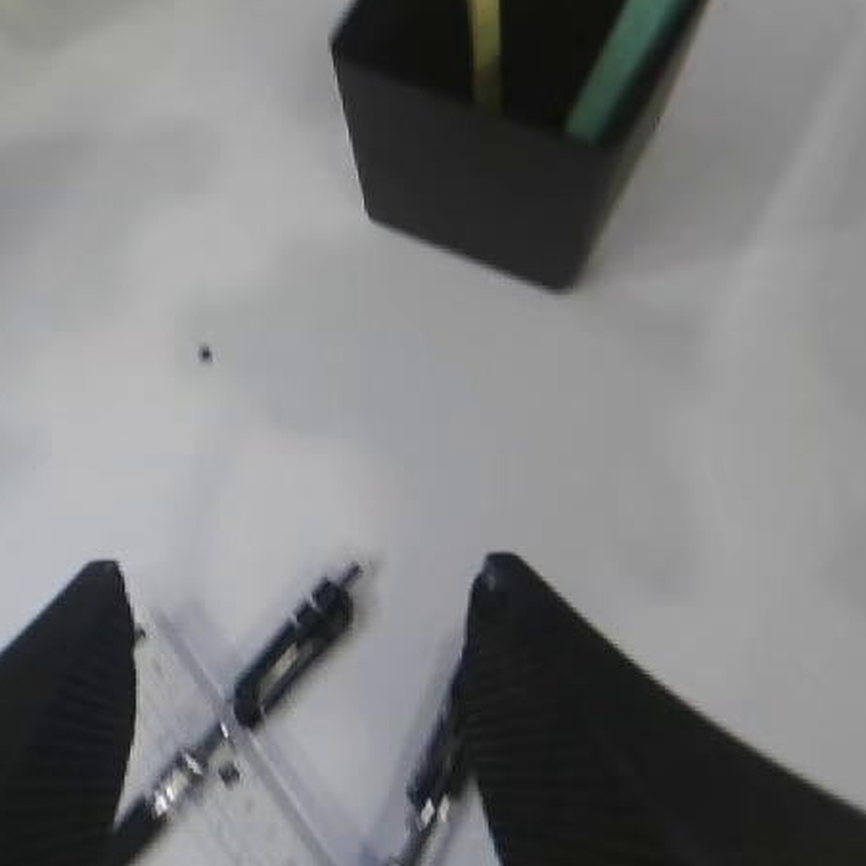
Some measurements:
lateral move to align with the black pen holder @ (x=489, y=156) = 51mm to the right
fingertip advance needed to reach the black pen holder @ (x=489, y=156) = 131mm
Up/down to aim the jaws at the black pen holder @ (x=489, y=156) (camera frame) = Up
